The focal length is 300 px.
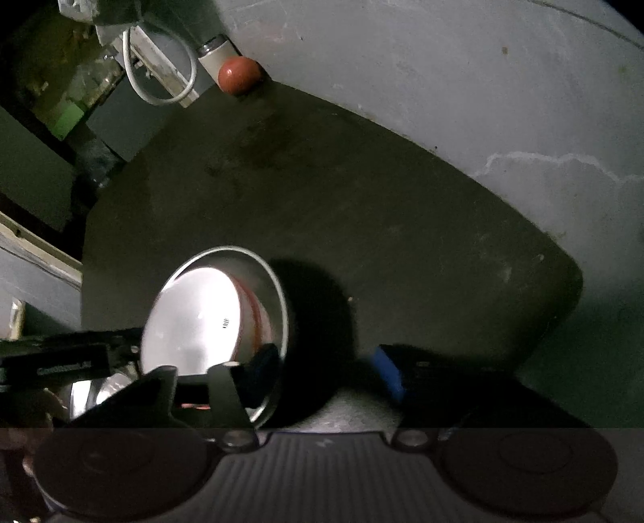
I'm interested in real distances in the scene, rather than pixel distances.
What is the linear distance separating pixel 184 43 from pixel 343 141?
632 millimetres

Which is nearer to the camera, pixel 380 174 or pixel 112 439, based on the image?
pixel 112 439

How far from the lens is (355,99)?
274 millimetres

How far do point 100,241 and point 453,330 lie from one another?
21.84 inches

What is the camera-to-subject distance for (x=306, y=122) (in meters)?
0.314

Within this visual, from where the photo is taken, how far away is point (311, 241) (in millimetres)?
235

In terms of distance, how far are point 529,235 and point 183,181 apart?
40.5 cm

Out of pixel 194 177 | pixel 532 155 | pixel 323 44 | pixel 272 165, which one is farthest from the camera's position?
pixel 194 177

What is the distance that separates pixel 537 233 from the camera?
0.166 meters

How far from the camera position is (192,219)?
0.318 m

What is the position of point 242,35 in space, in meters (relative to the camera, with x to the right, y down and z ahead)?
(-0.131, -0.374, 0.344)

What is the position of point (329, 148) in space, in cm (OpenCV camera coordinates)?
(0.3, -12.4, 27.7)

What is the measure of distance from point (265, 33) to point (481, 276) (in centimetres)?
37.6

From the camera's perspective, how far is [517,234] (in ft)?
0.565

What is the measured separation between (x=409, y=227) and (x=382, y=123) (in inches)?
5.27

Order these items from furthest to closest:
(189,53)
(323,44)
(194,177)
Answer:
(189,53), (194,177), (323,44)

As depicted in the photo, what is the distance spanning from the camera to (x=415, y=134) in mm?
237

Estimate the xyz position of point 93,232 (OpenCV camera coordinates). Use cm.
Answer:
(-46.4, -8.1, 46.0)

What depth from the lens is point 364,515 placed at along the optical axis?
1.32 inches

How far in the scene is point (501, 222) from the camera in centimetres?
18.0

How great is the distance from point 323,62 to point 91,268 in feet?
1.578

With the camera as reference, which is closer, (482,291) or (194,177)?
(482,291)

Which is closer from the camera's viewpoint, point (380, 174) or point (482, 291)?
point (482, 291)
